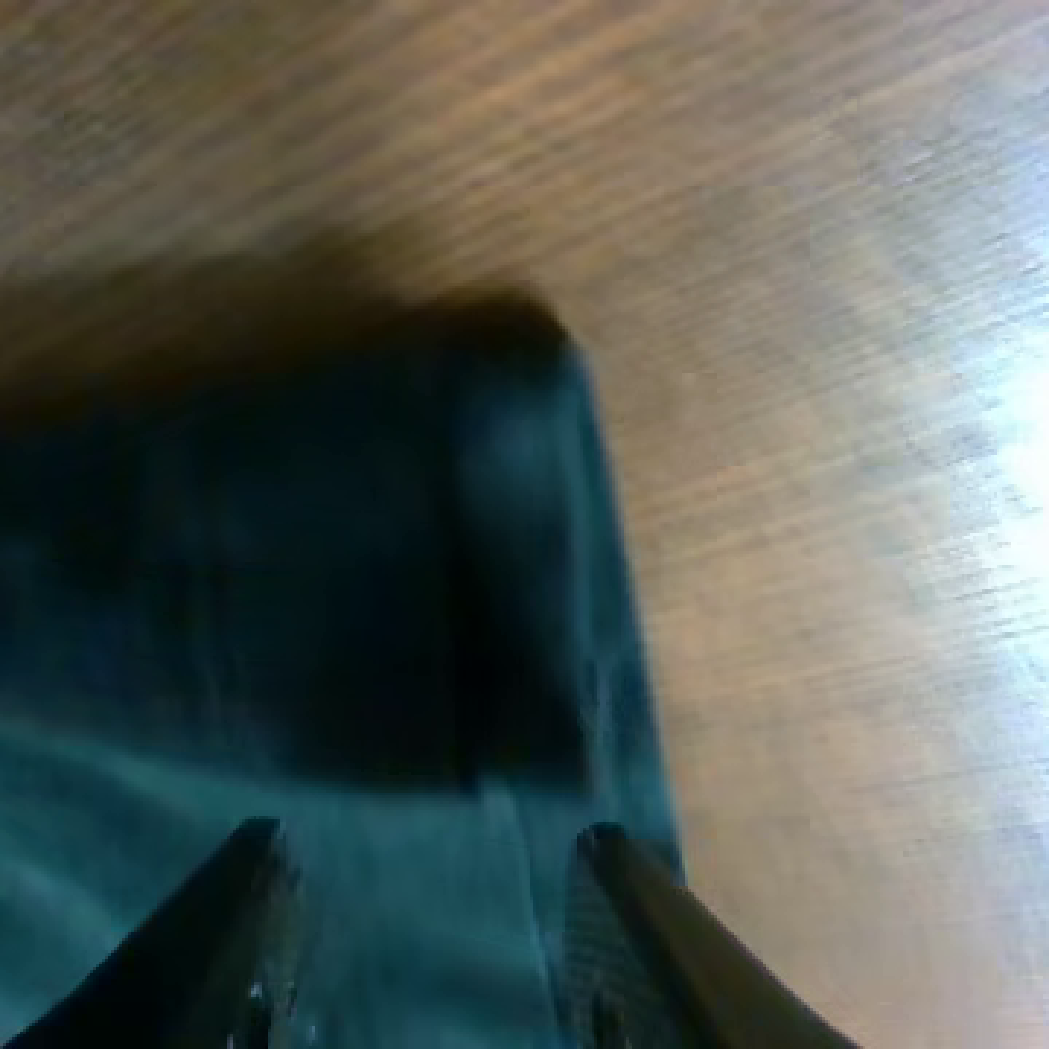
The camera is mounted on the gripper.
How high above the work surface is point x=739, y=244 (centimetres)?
Around 0.0 centimeters.
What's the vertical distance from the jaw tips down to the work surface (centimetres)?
Around 2.8 centimeters.
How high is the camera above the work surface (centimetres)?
Around 8.5 centimeters.
